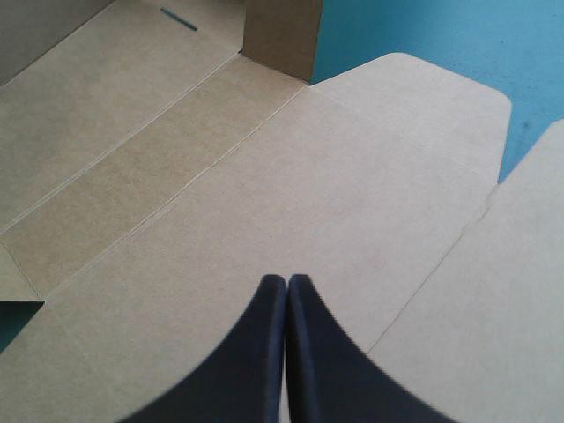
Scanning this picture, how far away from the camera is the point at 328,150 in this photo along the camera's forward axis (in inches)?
15.09

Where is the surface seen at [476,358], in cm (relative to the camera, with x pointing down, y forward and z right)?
(9.5, 25.0, 11.1)

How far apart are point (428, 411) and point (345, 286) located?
228 mm

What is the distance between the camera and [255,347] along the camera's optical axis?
8.2 cm

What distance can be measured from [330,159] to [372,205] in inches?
2.43

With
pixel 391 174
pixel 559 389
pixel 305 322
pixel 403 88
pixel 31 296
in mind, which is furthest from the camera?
pixel 403 88

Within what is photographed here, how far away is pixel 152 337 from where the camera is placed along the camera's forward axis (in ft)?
0.901

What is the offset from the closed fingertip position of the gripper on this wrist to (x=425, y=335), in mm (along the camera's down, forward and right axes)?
(54, 139, 85)

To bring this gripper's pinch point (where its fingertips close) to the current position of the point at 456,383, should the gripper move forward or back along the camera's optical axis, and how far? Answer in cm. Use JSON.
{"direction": "forward", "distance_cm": 11.9}

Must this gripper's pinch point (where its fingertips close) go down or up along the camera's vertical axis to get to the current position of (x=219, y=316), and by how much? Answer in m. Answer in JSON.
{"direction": "down", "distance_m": 0.049}

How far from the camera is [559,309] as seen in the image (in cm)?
26.5

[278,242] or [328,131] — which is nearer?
[278,242]

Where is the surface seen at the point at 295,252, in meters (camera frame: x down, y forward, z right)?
(0.044, 0.310, 0.010)

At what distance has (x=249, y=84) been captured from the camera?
1.530ft

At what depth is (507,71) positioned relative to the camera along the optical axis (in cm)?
44.0

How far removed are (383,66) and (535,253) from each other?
254 millimetres

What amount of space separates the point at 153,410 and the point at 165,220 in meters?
0.290

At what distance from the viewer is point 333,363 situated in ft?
0.253

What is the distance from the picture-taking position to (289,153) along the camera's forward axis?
0.384 m

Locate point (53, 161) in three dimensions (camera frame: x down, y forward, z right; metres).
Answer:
(-0.027, 0.404, -0.210)

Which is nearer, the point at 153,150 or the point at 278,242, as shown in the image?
the point at 278,242

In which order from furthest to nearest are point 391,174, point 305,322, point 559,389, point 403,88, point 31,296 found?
point 403,88
point 391,174
point 31,296
point 559,389
point 305,322

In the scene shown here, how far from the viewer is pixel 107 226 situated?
0.343 m

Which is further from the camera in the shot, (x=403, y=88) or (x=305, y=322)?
(x=403, y=88)

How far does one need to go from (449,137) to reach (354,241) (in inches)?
5.62

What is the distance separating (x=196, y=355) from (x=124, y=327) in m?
0.054

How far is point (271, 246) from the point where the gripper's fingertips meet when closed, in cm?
19.3
